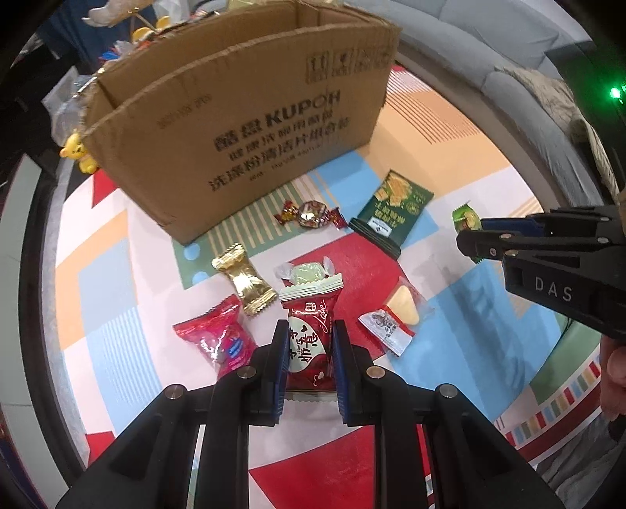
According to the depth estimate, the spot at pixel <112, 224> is 0.221 m from the camera.
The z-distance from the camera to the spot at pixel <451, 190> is 0.229 m.
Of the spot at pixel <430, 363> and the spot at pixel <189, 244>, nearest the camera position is the spot at pixel <430, 363>.
